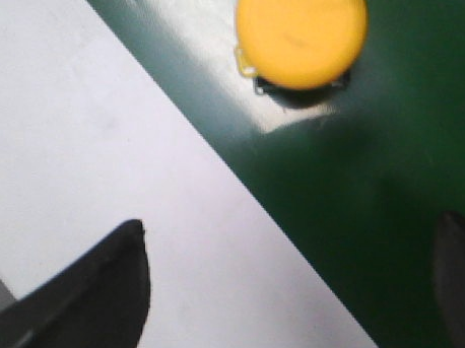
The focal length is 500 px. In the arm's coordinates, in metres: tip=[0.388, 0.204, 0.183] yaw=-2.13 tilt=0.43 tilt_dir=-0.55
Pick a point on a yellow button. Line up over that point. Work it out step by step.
Yellow button: pixel (302, 20)
Where the gripper would land: (300, 209)
Error right in the picture ≈ 0.002 m
Error up in the picture ≈ 0.061 m
Picture right, in the arm's axes = (cos(yaw), sin(yaw)) = (cos(-2.13), sin(-2.13)) = (-0.531, -0.848)
Picture up, in the arm's axes = (-sin(yaw), cos(yaw)) = (0.848, -0.531)
Move = error right × picture right + error up × picture up = 0.002 × (-0.531, -0.848) + 0.061 × (0.848, -0.531) = (0.051, -0.034) m
Goal = tip + move = (0.388, 0.204) + (0.051, -0.034) = (0.439, 0.170) m
Distance to move = √(0.051² + (-0.034)²) = 0.061 m
Lined up to begin with (within 0.02 m)? 0.061 ≥ 0.02, so no
